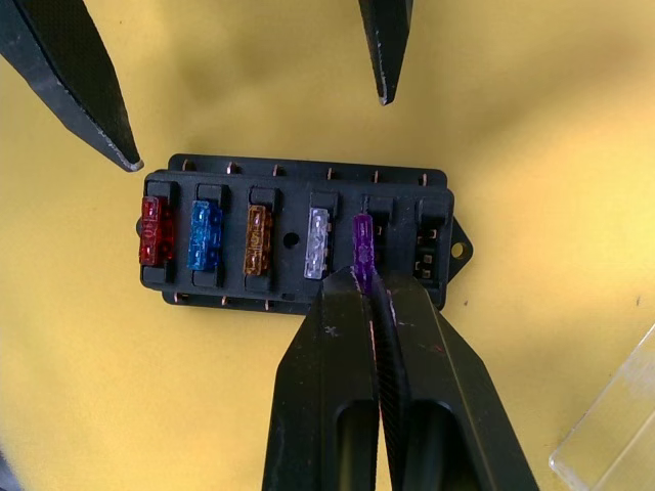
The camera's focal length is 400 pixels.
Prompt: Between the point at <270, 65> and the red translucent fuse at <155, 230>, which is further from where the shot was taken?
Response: That would be the point at <270, 65>.

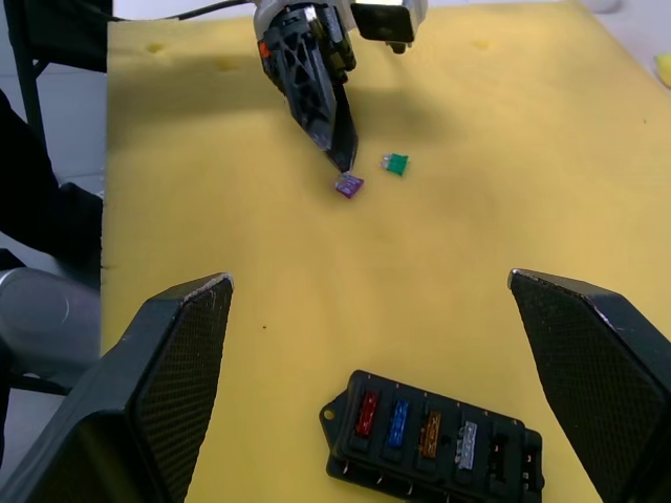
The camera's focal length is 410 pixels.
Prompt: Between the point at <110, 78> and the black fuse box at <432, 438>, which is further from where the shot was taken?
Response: That would be the point at <110, 78>.

